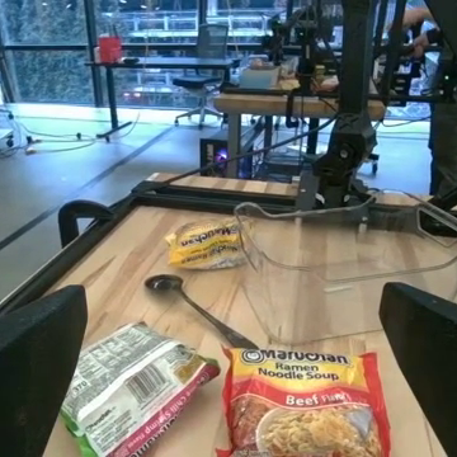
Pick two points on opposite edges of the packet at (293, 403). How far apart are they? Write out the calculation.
Actual span ≈ 13.7 cm
Edge pixels: (225, 403), (384, 403)
Apparent span = 384 - 225 = 159 px
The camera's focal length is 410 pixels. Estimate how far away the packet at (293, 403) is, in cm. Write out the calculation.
Distance = focal length · actual span / apparent span = 410 · 13.7 / 159 = 35.3 cm
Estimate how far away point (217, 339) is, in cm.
46.1
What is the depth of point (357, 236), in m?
0.68
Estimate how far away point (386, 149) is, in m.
3.86
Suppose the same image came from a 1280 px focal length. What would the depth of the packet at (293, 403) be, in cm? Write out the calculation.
Distance = focal length · actual span / apparent span = 1280 · 13.7 / 159 = 110.3 cm
